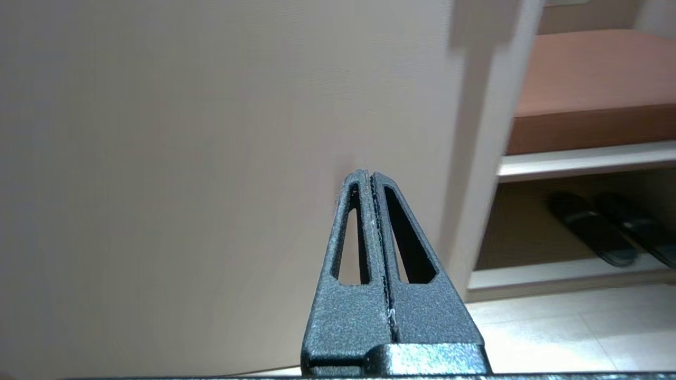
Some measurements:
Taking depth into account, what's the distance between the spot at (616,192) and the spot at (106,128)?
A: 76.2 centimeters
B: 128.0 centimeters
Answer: B: 128.0 centimeters
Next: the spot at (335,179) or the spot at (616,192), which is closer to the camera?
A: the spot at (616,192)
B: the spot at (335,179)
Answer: B: the spot at (335,179)
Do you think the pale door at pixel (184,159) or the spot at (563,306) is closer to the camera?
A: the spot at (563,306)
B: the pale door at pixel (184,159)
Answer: B: the pale door at pixel (184,159)
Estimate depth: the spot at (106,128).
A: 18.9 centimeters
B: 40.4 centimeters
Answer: B: 40.4 centimeters
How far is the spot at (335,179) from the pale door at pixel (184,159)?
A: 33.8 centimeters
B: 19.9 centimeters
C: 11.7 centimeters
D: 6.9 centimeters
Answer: B: 19.9 centimeters
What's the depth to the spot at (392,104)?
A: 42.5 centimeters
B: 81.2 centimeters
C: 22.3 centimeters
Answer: A: 42.5 centimeters
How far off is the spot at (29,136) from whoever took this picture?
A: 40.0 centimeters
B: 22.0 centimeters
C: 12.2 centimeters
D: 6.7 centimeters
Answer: A: 40.0 centimeters
